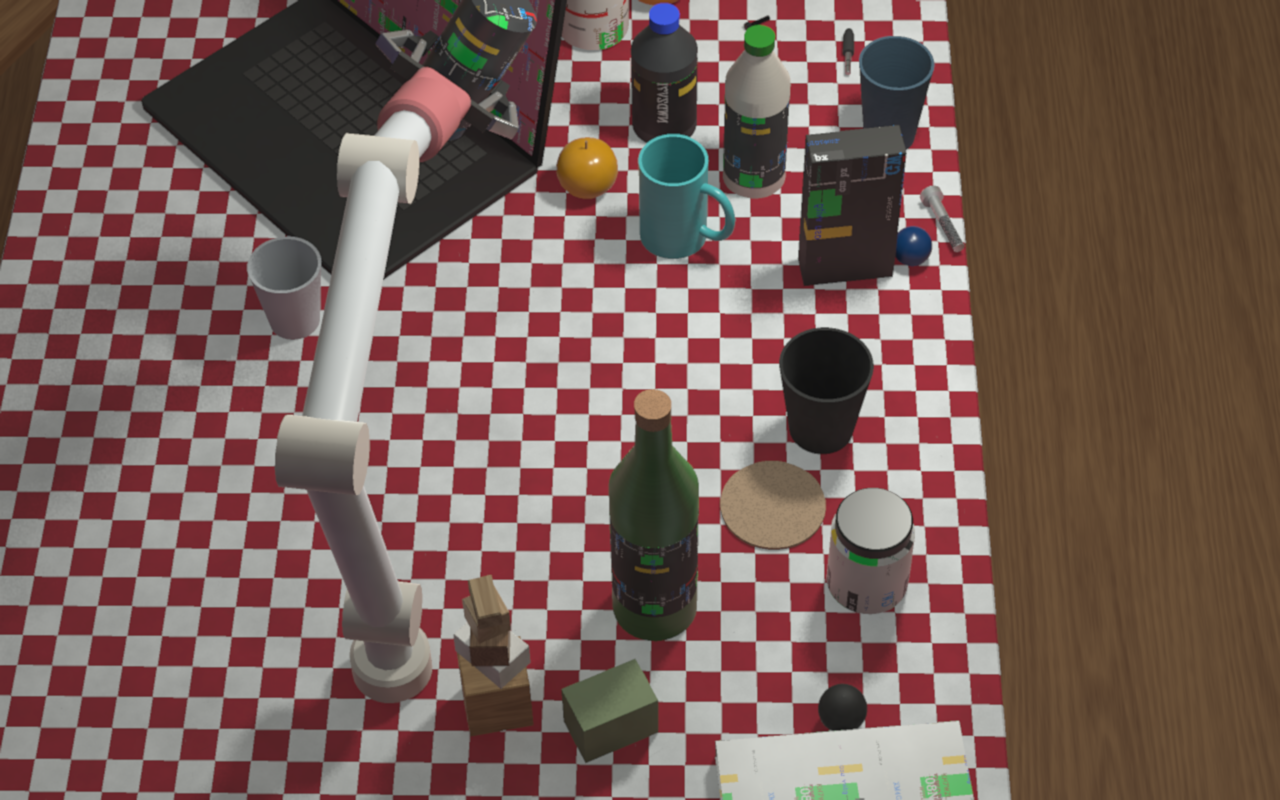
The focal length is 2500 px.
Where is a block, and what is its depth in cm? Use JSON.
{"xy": [610, 710], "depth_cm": 211.1}
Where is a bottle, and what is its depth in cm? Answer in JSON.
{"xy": [756, 118], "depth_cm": 243.5}
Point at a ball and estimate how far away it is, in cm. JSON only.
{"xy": [913, 246], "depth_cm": 244.3}
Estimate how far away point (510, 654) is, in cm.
209.5
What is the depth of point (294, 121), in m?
2.58
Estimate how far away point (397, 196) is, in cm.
205.0
